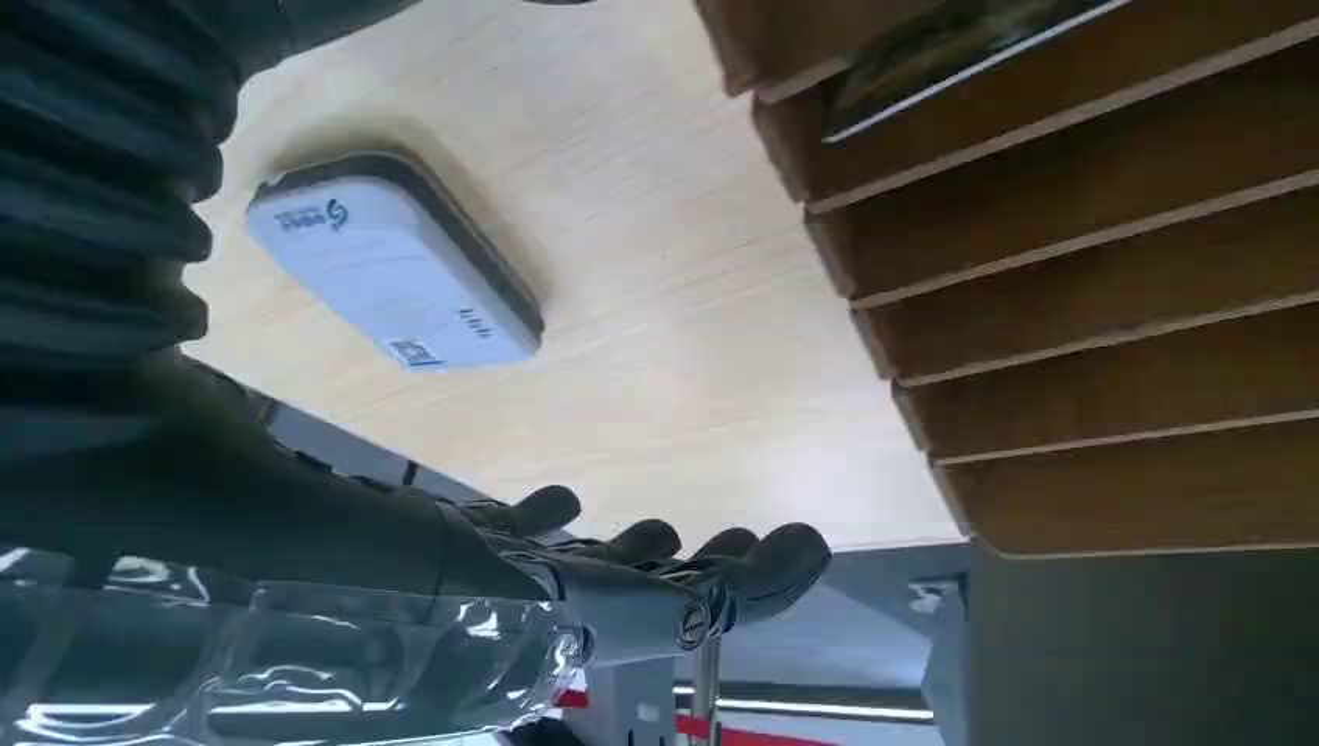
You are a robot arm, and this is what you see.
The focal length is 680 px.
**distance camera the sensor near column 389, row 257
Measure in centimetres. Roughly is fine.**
Approximately 31 centimetres

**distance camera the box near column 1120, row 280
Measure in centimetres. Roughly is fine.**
Approximately 16 centimetres

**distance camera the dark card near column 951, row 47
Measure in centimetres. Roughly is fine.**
Approximately 10 centimetres

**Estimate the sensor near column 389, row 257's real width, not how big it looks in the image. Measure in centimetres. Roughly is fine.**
Approximately 14 centimetres

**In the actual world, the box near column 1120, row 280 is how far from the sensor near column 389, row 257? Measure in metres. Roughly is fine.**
Approximately 0.28 metres

